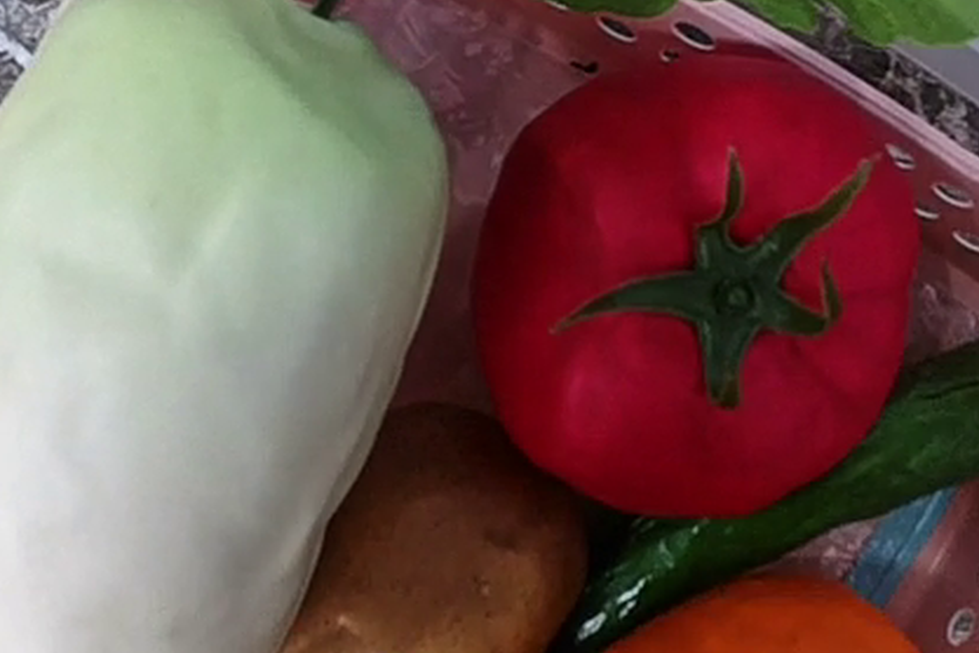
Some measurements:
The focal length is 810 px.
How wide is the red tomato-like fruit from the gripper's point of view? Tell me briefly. 7.0 centimeters wide.
